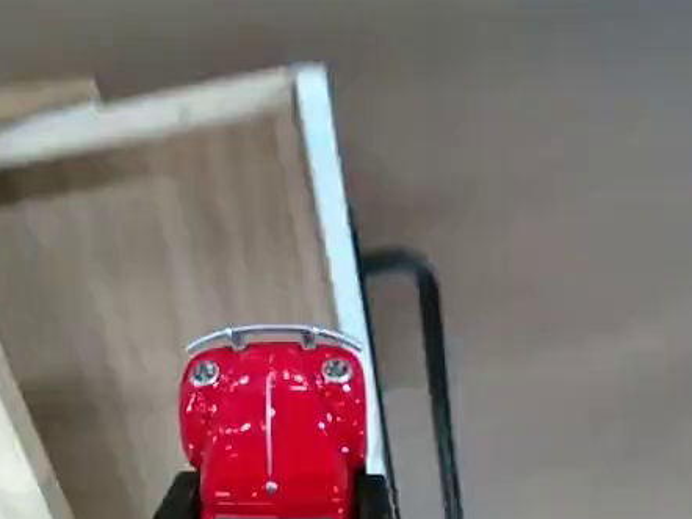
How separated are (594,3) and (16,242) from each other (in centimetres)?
33.6

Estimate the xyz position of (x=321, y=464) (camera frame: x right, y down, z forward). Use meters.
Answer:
(-0.005, 0.045, 0.130)

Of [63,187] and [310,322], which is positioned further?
[310,322]

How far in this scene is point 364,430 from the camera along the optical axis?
0.140 m

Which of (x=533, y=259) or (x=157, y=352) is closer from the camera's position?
(x=157, y=352)

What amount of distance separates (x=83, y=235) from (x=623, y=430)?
16.19 inches

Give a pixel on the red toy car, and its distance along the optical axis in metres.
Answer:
[274,438], 0.133 metres

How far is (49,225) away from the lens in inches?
9.89

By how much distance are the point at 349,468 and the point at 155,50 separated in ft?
0.960

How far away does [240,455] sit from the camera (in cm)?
13.0

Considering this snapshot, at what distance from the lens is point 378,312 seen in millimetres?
414

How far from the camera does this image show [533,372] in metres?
0.442

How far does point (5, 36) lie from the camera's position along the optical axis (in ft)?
1.114

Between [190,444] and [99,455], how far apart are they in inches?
7.10

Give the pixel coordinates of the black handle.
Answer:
(431, 378)

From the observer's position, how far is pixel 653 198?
410 mm

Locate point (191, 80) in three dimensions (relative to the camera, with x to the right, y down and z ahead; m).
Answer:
(-0.090, -0.103, 0.358)

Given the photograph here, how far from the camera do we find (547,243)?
0.412 meters

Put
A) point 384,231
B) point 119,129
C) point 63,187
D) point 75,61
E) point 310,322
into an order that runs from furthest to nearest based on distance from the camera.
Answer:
point 384,231 > point 75,61 > point 310,322 > point 63,187 > point 119,129
